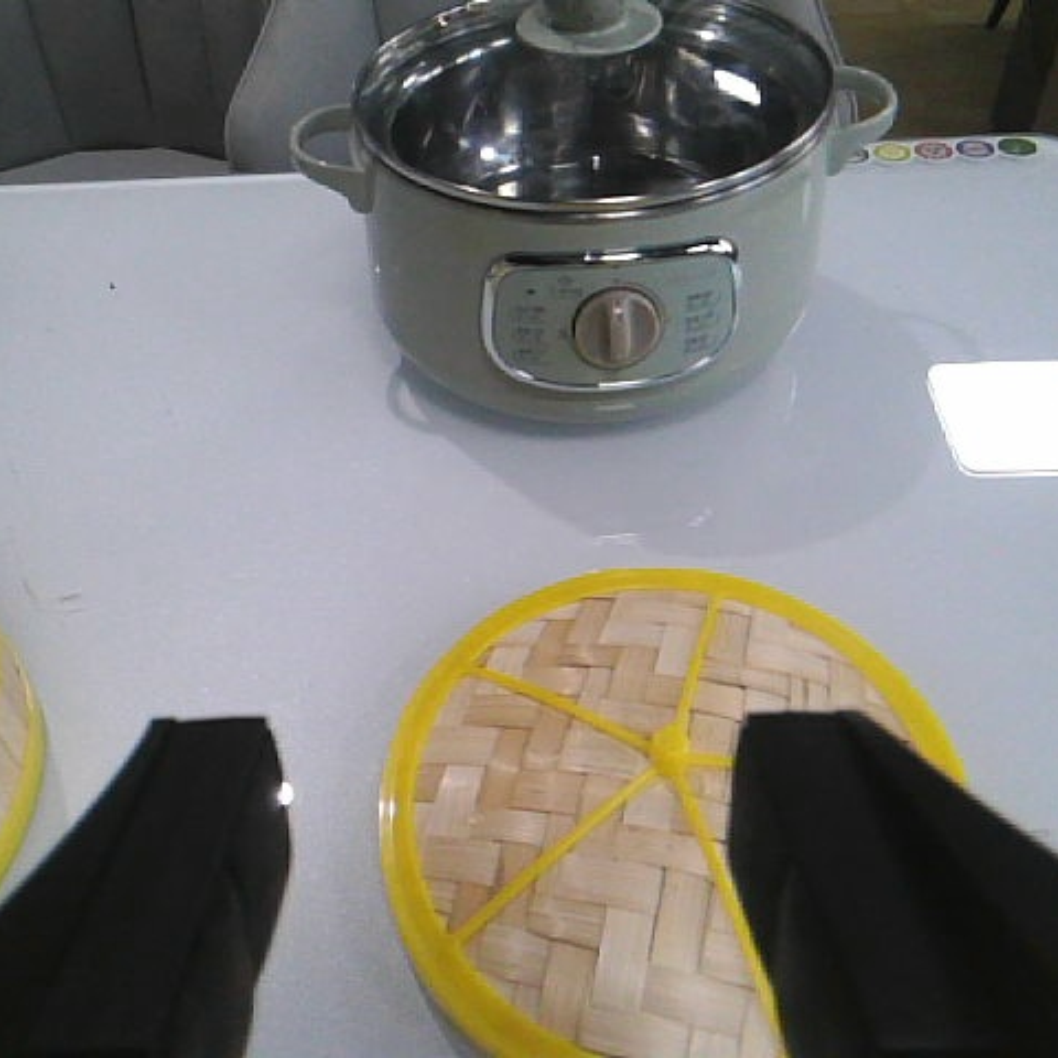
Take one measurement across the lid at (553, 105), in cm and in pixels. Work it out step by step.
Physical size ~ 23.2 cm
Endpoints: (353, 105), (829, 105)
Size in pixels = 829 - 353 = 476 px
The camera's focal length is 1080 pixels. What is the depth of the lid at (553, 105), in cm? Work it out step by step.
Distance from the camera = focal length * physical size / size in pixels = 1080 * 23.2 / 476 = 52.6 cm
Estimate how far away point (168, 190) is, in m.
0.794
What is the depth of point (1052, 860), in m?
0.079
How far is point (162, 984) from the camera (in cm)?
7.7
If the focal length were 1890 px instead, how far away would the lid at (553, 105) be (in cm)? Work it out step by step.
Distance from the camera = focal length * physical size / size in pixels = 1890 * 23.2 / 476 = 92.1 cm
